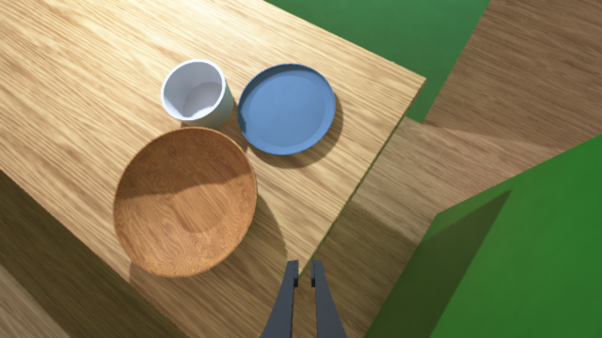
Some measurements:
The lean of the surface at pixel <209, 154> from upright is 58 degrees.
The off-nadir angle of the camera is 17 degrees.
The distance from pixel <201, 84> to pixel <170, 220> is 23.5 cm.
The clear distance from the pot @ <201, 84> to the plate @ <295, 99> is 1.2 cm.
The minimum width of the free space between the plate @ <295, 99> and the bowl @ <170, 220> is 3.2 cm.
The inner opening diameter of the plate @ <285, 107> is 15.5 cm.
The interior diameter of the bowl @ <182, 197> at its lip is 20.6 cm.
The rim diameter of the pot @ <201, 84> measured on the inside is 9.6 cm.
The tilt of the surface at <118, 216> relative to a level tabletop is 75 degrees.
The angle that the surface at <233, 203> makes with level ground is 25 degrees.
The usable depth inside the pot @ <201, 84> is 5.2 cm.
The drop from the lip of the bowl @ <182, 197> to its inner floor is 5.4 cm.
